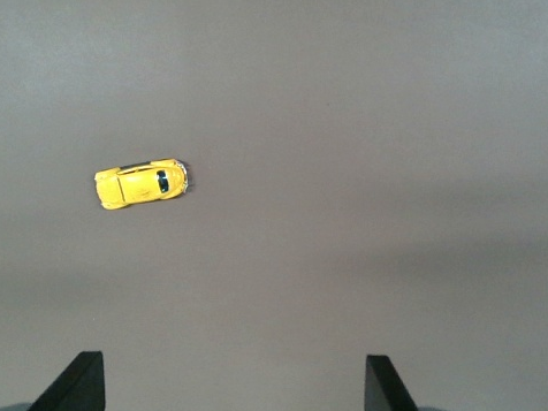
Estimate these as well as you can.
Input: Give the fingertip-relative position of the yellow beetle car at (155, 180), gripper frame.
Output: The fingertips need to go 111 mm to the left, 45 mm up and 345 mm forward.
